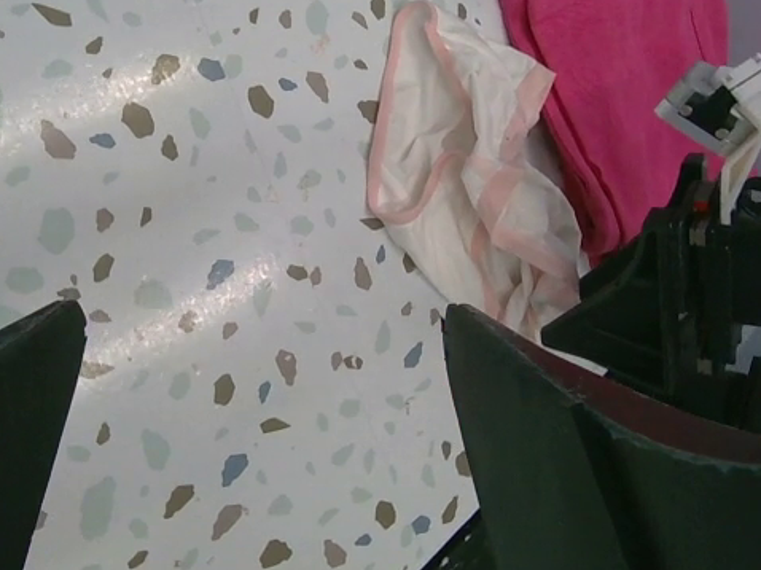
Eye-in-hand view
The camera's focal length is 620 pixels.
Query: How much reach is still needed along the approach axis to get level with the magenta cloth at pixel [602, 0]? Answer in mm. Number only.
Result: 351
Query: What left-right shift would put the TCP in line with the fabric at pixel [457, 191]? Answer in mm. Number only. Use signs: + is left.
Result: -114
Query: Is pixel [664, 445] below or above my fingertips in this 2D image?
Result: below
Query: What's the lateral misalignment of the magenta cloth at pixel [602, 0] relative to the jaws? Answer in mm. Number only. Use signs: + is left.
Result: -244
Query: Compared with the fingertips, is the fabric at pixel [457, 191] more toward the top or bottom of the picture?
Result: top
